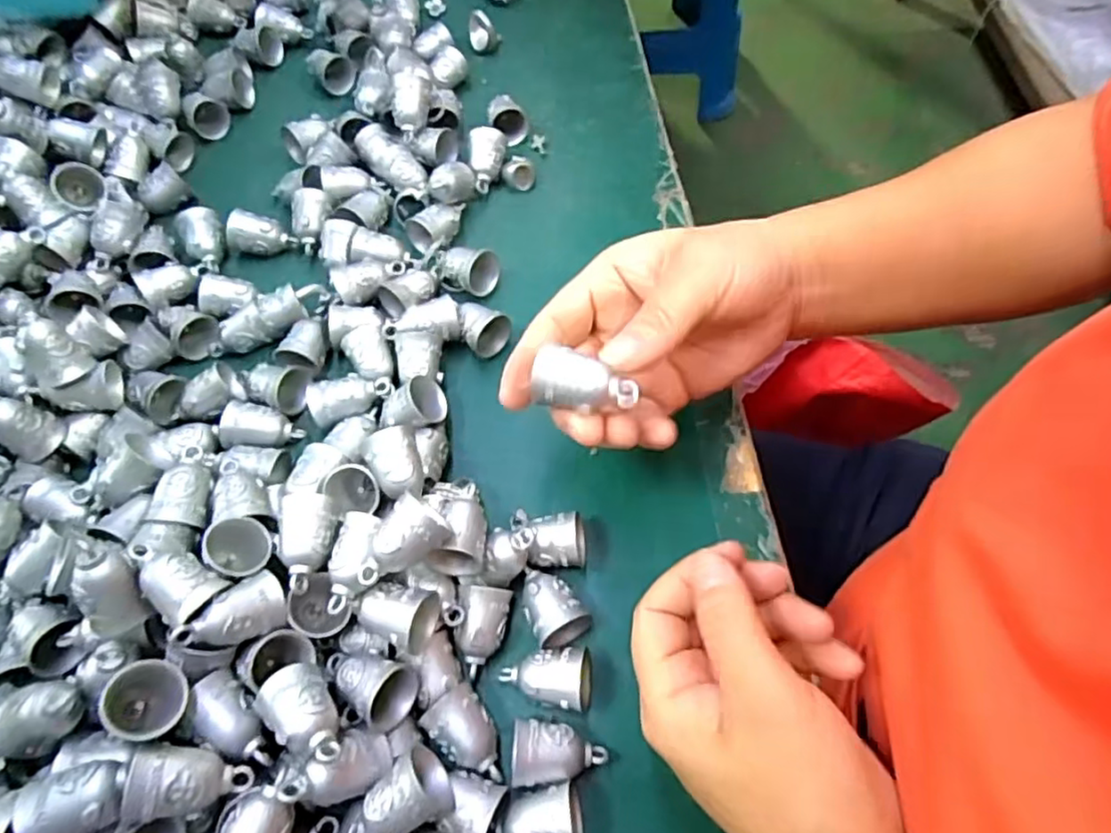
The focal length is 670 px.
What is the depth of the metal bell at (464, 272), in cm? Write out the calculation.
Edges: (435, 270), (500, 270)
True size ~ 3.6 cm
Apparent size = 500 - 435 = 65 px
Distance = focal length * true size / apparent size = 670 * 3.6 / 65 = 37.1 cm
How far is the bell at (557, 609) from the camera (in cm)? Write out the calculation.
Edges: (528, 569), (567, 646)
True size ~ 3.7 cm
Apparent size = sqrt((567 - 528)**2 + (646 - 569)**2) = 86 px
Distance = focal length * true size / apparent size = 670 * 3.7 / 86 = 28.8 cm
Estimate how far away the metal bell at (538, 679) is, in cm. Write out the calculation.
Edges: (497, 678), (591, 678)
True size ~ 3.9 cm
Apparent size = 591 - 497 = 94 px
Distance = focal length * true size / apparent size = 670 * 3.9 / 94 = 27.8 cm
